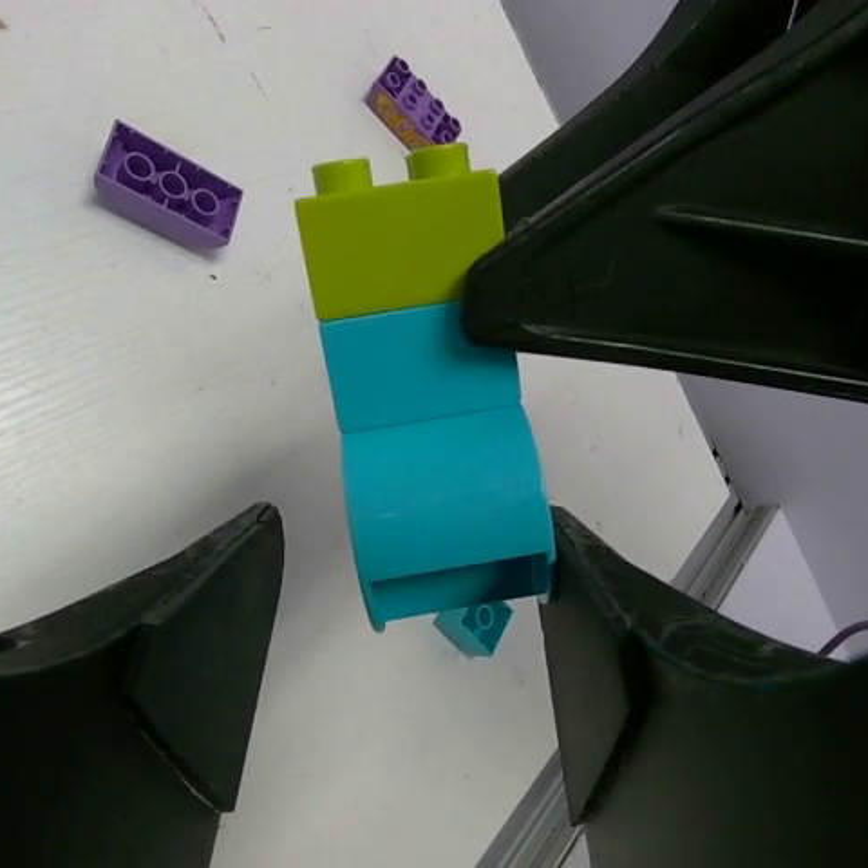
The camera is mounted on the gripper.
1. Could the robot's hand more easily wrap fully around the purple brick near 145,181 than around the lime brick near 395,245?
no
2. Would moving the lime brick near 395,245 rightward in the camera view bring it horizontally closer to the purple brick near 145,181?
no
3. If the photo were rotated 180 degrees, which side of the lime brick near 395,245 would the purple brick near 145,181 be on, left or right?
right
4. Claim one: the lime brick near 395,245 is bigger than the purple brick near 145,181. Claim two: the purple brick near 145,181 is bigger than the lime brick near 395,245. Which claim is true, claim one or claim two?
claim two
